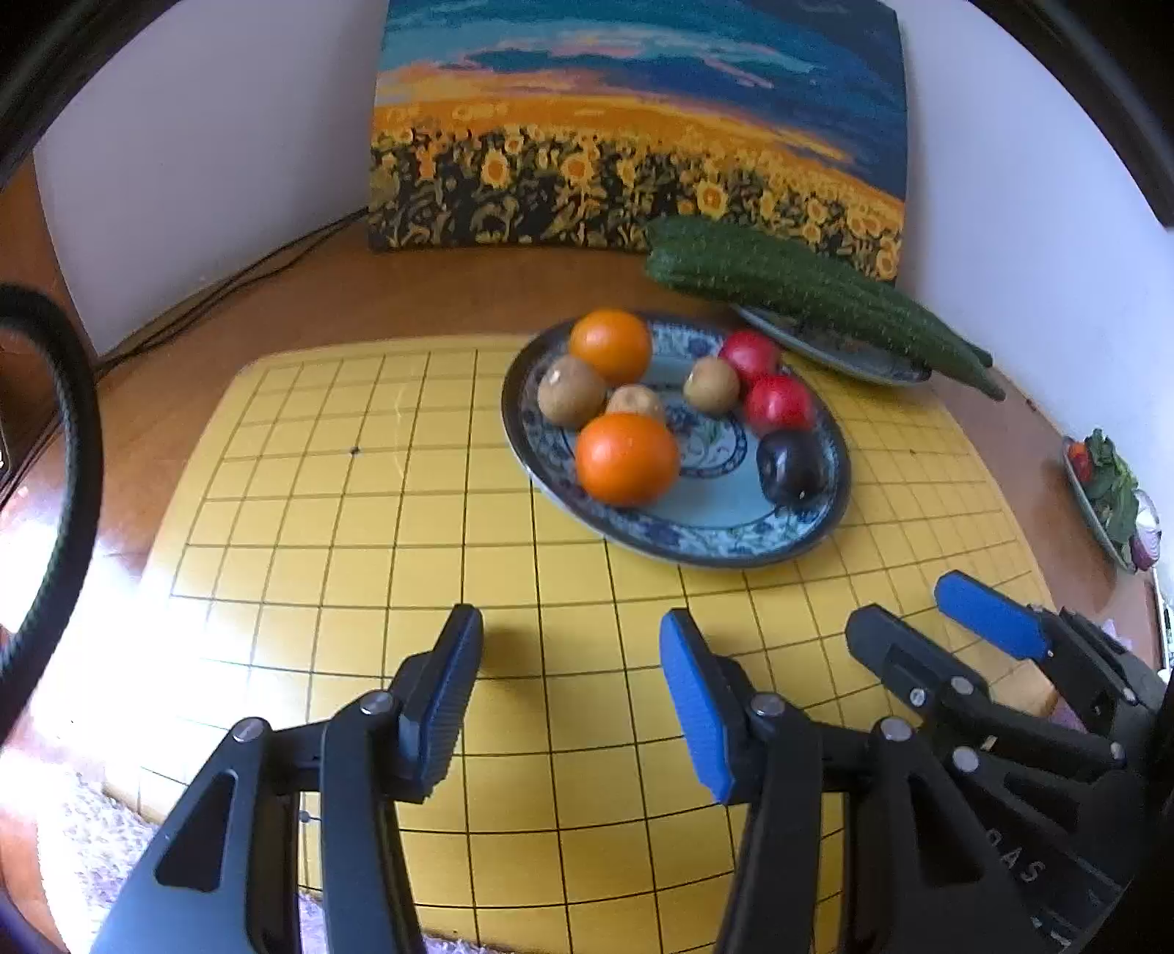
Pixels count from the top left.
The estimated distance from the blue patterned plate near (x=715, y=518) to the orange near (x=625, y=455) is 45 mm.
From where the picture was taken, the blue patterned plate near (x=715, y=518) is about 153 mm away.
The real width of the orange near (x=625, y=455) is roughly 33 mm.
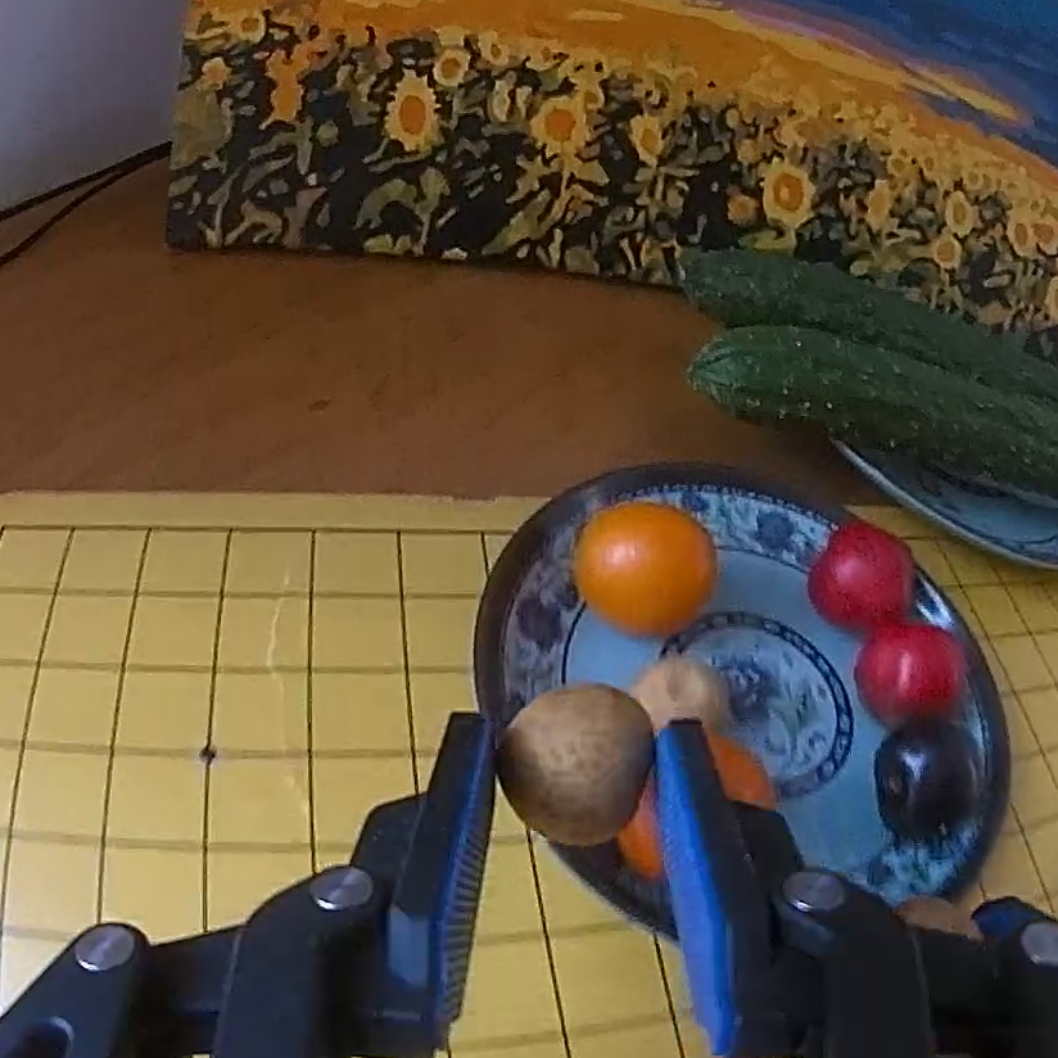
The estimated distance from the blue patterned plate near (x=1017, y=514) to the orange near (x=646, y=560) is 190 mm.
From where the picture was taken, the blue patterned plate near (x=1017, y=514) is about 279 mm away.
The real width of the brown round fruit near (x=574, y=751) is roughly 23 mm.
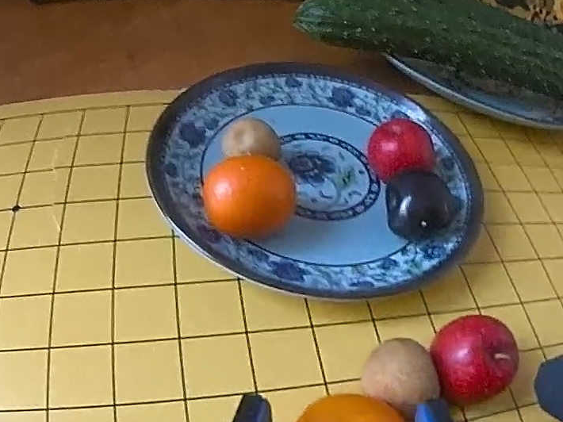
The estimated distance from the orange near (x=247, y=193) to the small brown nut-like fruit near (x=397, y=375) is 78 mm.
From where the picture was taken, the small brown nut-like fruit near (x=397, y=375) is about 144 mm away.
